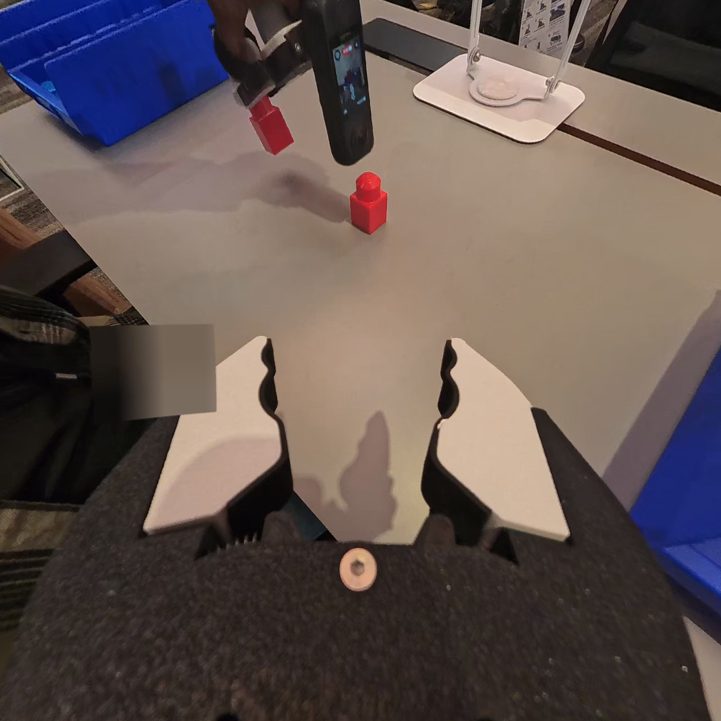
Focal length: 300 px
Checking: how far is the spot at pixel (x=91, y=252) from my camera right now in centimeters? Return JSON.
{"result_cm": 37.5}
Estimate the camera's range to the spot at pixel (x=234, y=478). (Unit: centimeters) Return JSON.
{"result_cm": 6.7}
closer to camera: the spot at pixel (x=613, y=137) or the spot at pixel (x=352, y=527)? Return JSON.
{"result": "spot at pixel (x=352, y=527)"}
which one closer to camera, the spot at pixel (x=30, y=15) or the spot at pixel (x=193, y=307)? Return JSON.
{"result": "spot at pixel (x=193, y=307)"}
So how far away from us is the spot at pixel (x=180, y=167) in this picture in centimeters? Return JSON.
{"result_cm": 43.7}
